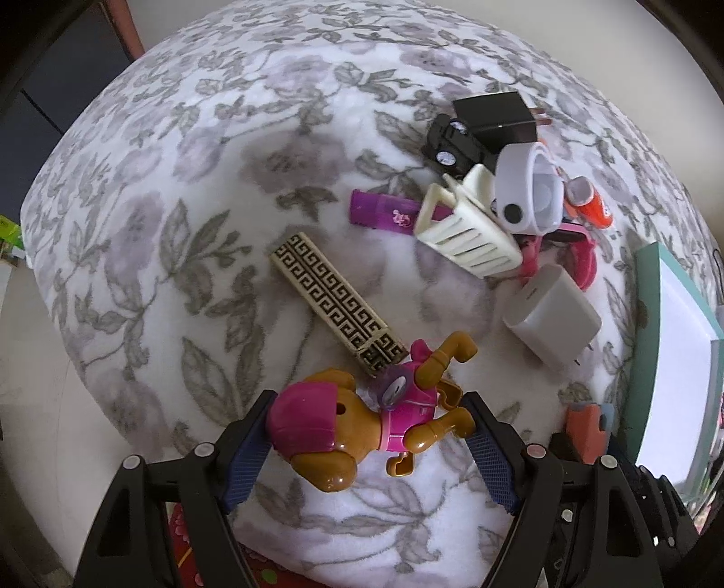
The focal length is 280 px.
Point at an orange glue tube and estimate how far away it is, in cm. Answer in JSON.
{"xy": [582, 195], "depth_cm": 12.2}
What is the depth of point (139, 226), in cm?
14.2
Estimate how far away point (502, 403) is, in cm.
13.5
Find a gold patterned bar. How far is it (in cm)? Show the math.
Pixel: (305, 266)
Edge pixels: (322, 318), (355, 290)
Size in pixels = √((355 - 322)² + (318 - 290)²) = 43 px
Real size ≈ 1.9 cm
Depth = focal length × real size / size in pixels = 280 × 1.9 / 43 = 12.4 cm
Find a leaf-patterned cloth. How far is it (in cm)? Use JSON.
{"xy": [240, 135], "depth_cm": 15.5}
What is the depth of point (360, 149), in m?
0.156
